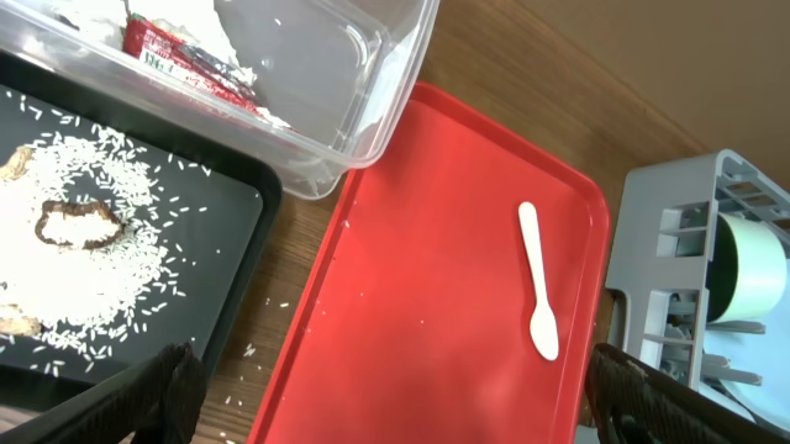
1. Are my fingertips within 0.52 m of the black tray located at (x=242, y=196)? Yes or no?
Yes.
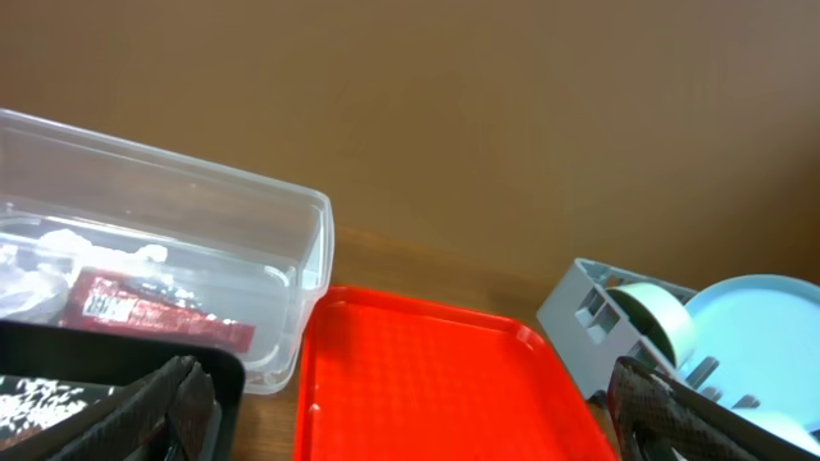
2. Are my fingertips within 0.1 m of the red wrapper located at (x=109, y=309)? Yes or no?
No.
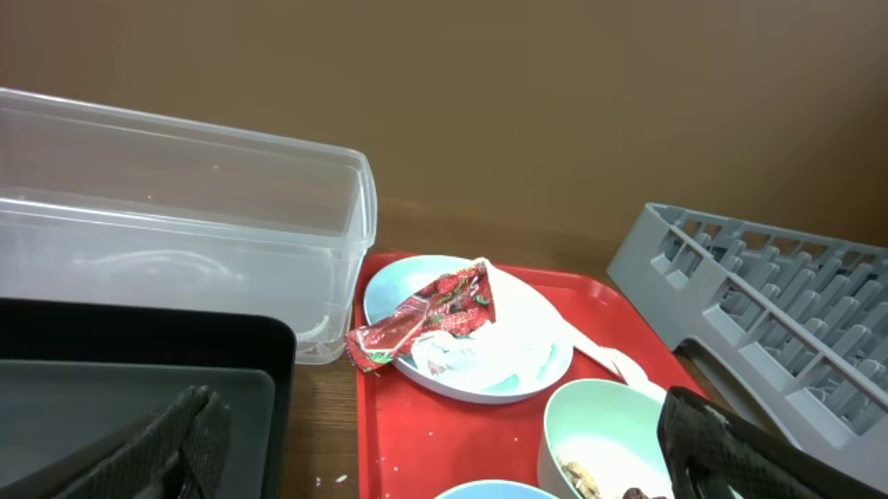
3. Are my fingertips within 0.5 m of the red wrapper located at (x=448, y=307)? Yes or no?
Yes.
